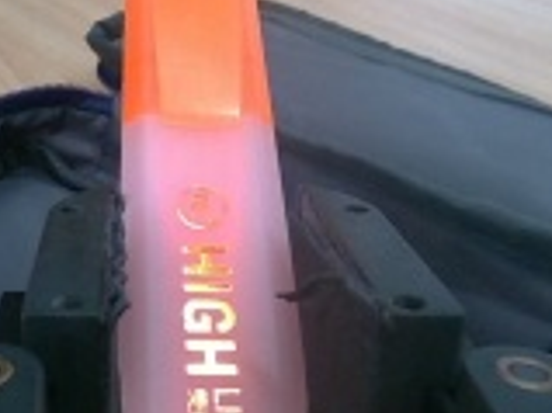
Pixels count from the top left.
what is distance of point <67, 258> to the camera That's 8.1 centimeters.
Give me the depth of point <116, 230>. It's about 9.2 centimeters away.
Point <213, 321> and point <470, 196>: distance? 11.8 centimeters or so.
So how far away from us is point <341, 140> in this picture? 21.4 centimeters from the camera.
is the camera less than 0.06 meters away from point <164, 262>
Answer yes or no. No.
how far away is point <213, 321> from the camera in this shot Roughly 9.0 centimeters.
